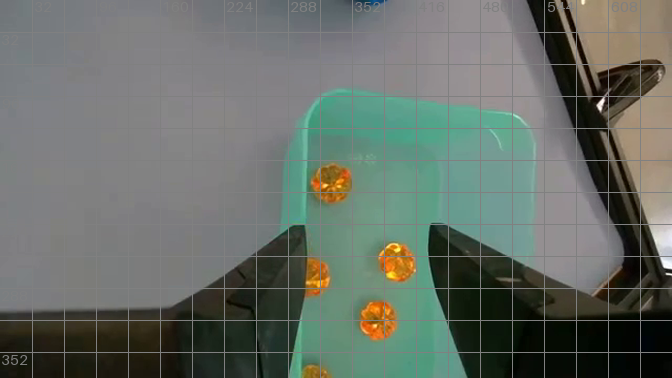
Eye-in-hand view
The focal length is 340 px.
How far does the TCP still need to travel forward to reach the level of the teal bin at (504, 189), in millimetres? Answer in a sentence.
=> Measured along the approach axis, the fingertips are short of the teal bin at (504, 189) by 79 millimeters.
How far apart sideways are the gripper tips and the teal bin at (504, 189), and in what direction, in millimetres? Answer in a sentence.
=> The arm's lateral step to align the jaws with the teal bin at (504, 189) is 82 millimeters to the right.
